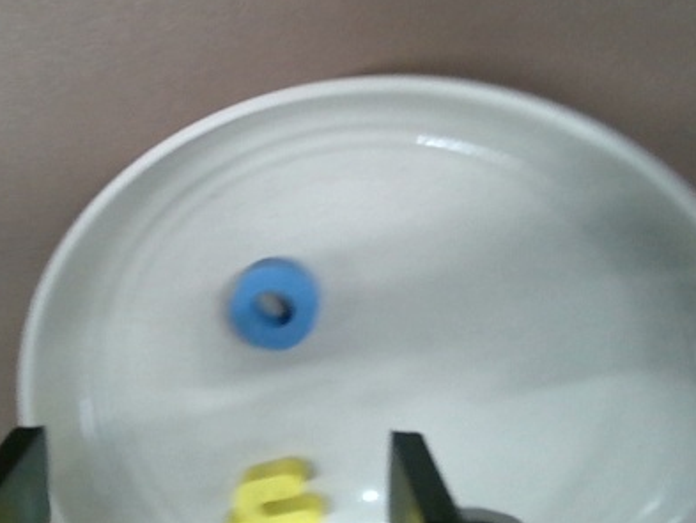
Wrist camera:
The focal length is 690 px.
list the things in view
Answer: plate, blue ring, yellow wavy piece, gripper fingers
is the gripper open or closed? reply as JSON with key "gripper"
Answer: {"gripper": "open"}
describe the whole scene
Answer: A pale, shiny round plate with a raised rim sits on a brownish surface. A blue ring-shaped piece and a yellow piece with a wavy outline are on it. Dark gripper fingers poke in at the bottom of the frame, and the image is a bit blurry.
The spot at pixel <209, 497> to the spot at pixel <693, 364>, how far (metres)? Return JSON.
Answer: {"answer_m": 0.145}
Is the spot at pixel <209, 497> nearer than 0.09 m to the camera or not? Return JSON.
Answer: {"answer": false}
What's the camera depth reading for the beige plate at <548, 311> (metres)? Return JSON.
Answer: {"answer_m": 0.193}
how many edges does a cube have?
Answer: 12
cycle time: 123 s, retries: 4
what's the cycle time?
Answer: 123 s
